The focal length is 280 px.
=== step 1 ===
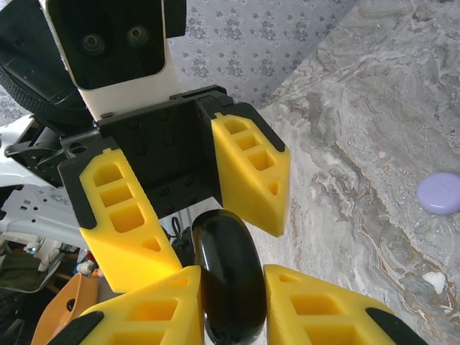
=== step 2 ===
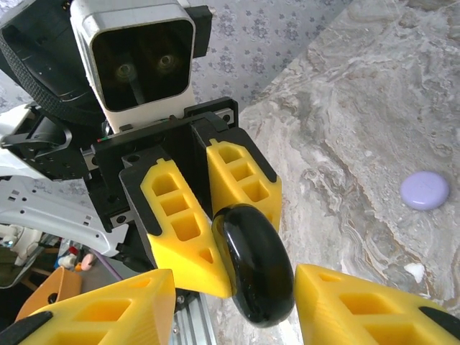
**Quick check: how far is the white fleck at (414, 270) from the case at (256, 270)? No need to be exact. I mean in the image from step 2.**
Around 0.31 meters

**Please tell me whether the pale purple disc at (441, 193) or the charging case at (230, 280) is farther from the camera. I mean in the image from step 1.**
The pale purple disc

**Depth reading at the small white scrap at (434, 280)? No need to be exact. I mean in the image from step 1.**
Around 0.29 meters

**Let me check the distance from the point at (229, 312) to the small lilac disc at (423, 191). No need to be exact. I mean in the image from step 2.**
Around 0.33 meters

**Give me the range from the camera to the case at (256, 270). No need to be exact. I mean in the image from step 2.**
Around 0.10 meters

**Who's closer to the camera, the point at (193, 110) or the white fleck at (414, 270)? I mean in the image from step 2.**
The point at (193, 110)

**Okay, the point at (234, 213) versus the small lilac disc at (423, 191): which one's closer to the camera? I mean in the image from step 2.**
The point at (234, 213)

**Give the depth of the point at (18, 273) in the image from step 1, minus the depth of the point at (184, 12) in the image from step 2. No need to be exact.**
2.36 meters

